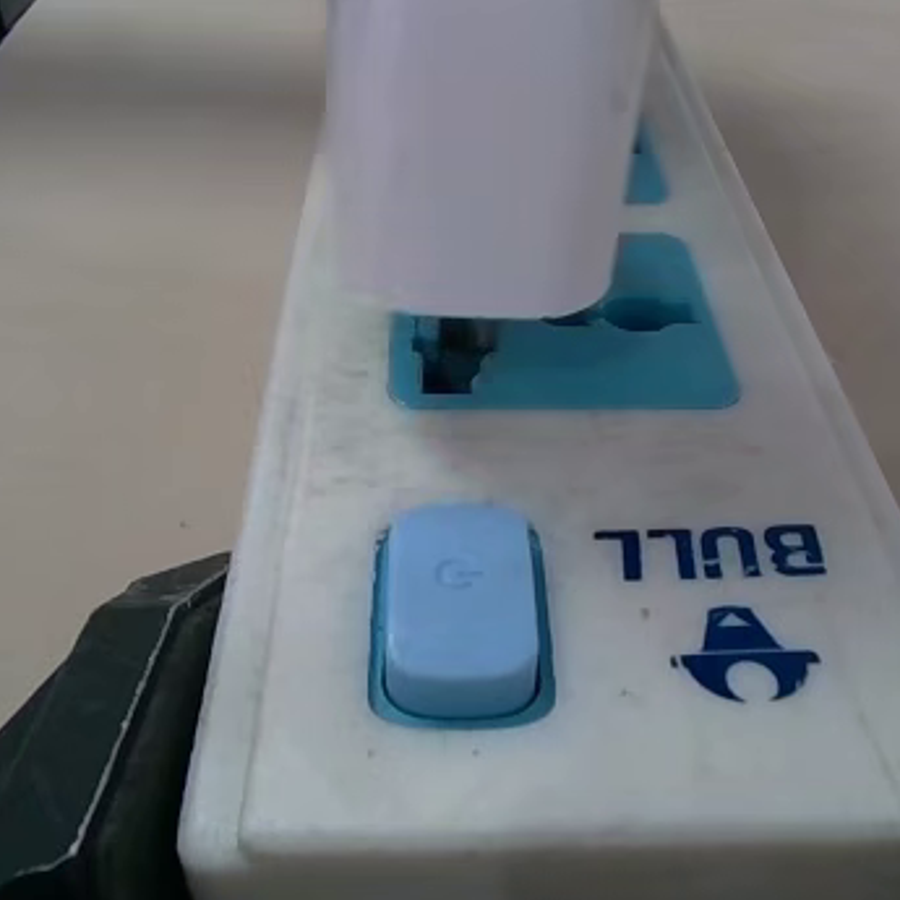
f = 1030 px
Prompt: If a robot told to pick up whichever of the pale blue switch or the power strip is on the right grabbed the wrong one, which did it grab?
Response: the pale blue switch

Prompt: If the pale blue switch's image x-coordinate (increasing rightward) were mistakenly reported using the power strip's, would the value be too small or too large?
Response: too large

